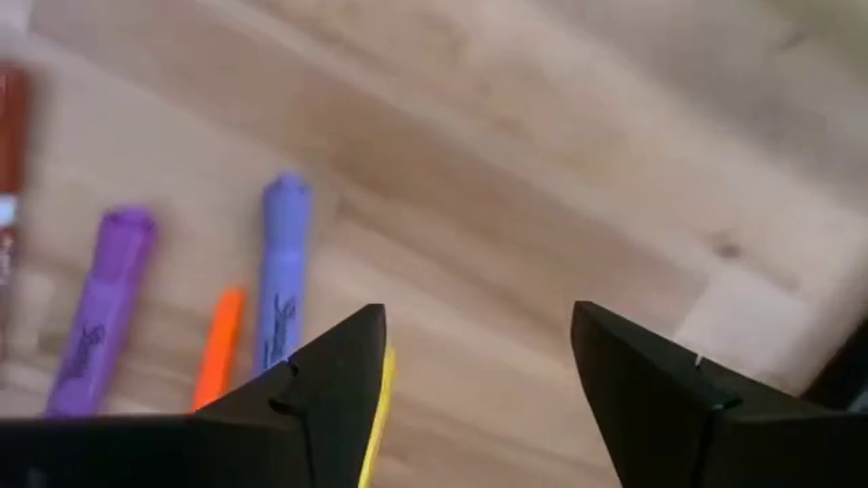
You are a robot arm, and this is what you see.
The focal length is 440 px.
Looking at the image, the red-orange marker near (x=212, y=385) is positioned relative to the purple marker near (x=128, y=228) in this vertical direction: down.
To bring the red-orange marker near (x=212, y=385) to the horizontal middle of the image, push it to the right.
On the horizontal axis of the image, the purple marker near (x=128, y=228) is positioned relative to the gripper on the left.
